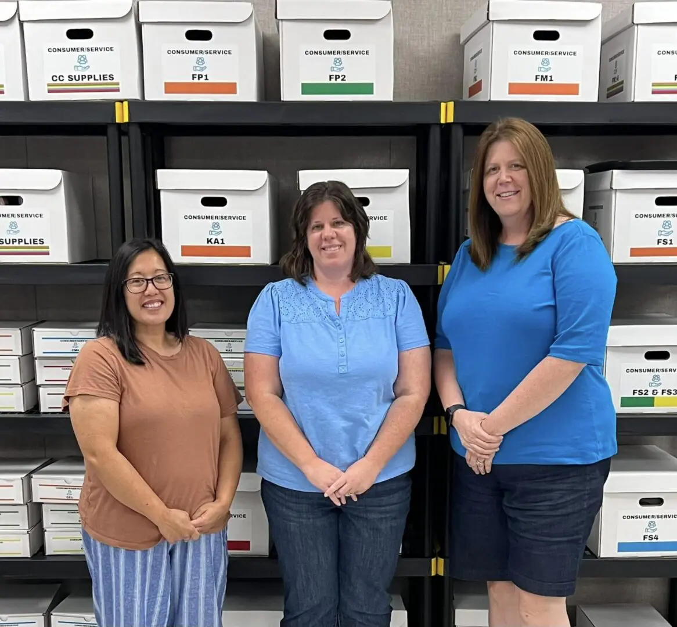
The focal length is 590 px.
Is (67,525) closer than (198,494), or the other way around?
(198,494)

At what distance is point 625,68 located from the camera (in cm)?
174

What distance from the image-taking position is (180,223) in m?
1.70

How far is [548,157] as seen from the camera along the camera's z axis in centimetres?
135

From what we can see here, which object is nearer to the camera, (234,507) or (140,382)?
(140,382)

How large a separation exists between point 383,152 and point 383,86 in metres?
0.37

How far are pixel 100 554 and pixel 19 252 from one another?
0.89 m

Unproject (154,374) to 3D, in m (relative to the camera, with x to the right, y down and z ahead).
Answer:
(-0.43, 0.14, 1.40)

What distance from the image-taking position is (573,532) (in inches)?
54.1

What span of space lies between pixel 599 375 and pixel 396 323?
50cm

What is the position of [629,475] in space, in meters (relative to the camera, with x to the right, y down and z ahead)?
(0.88, 0.49, 1.79)

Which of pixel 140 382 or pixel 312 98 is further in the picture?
pixel 312 98

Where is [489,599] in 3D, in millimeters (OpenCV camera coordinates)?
(418, 790, 1636)

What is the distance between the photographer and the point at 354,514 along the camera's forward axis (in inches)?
58.1

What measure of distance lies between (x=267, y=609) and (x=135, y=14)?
6.00 feet

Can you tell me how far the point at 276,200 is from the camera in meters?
1.90

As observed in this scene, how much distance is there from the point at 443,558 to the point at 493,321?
0.84 metres

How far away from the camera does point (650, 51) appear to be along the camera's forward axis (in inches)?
66.7

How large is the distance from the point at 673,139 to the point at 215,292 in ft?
5.49

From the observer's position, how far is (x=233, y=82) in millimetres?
1686

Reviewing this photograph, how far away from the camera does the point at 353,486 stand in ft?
4.66
